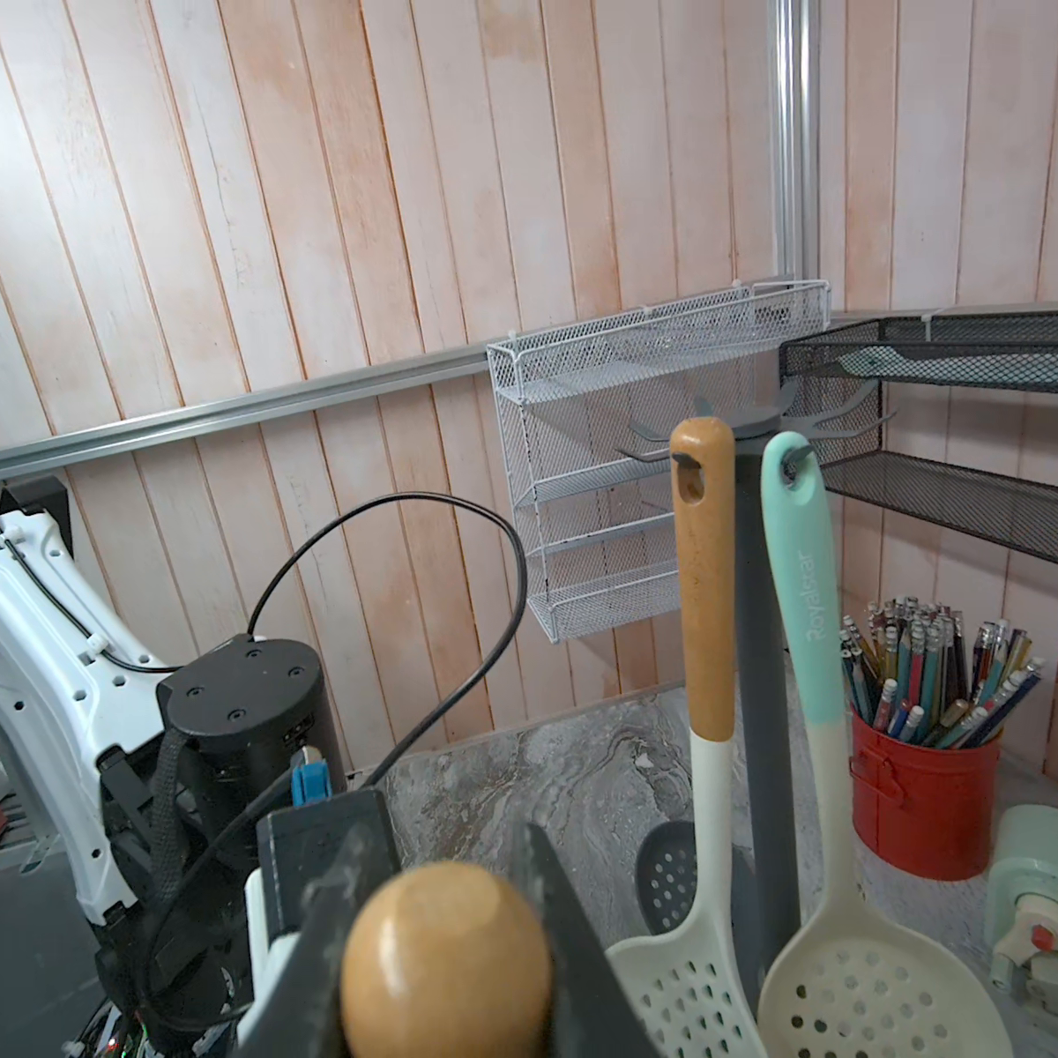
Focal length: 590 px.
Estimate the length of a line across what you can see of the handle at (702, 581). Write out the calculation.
Physical span ≈ 12.8 cm
Edges: (702, 417), (702, 737)
Apparent span = 737 - 417 = 320 px
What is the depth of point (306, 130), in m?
0.634
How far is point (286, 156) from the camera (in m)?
0.637
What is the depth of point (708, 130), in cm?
68.3
